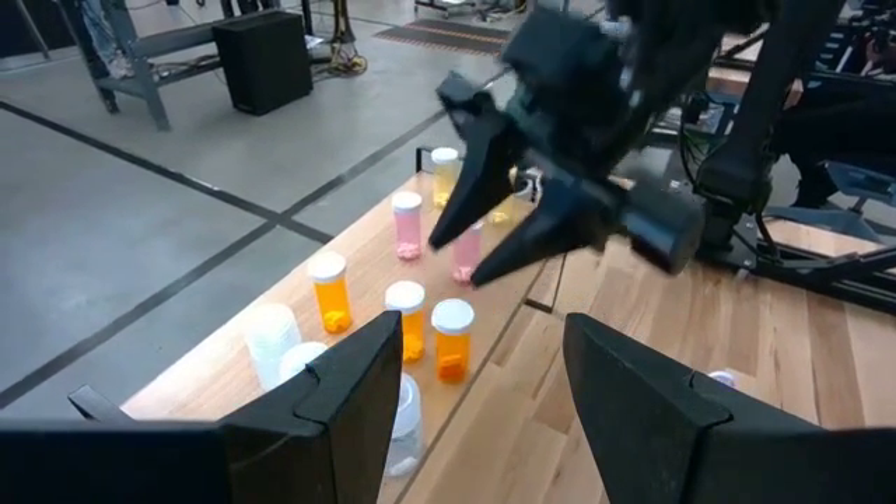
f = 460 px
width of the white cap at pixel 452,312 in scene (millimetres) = 27
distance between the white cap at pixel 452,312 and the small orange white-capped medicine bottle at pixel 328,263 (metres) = 0.103
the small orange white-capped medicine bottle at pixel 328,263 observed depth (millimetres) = 332
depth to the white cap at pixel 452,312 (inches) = 11.6
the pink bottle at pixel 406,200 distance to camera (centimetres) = 40.3
